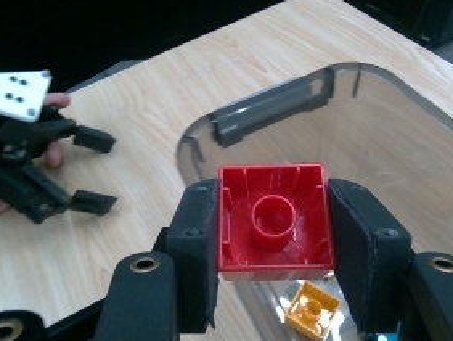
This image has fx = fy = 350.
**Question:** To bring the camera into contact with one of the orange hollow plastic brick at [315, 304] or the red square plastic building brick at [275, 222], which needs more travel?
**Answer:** the orange hollow plastic brick

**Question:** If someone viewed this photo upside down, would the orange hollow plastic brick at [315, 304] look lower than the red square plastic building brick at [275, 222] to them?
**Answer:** no

